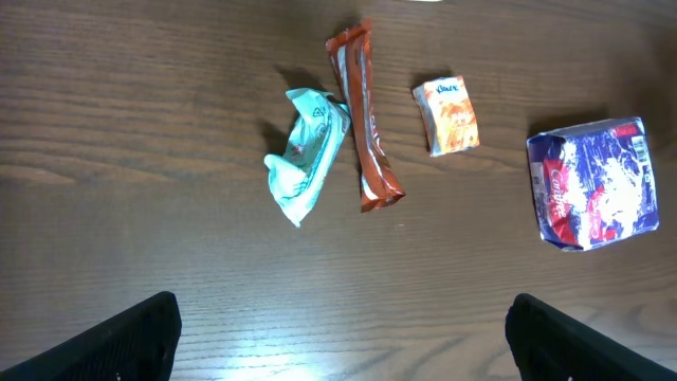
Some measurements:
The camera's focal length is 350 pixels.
After rotating the image 360 degrees, does the small orange packet at pixel column 440, row 95 appear to the left of the teal packet at pixel column 299, row 168?

no

If y counts upward from the bottom of the image, does min(y of the small orange packet at pixel column 440, row 95, y of the teal packet at pixel column 299, row 168) equal the y of the small orange packet at pixel column 440, row 95?

no

If this photo were mirrored horizontally, which would appear on the right, the small orange packet at pixel column 440, row 95 or the teal packet at pixel column 299, row 168?

the teal packet

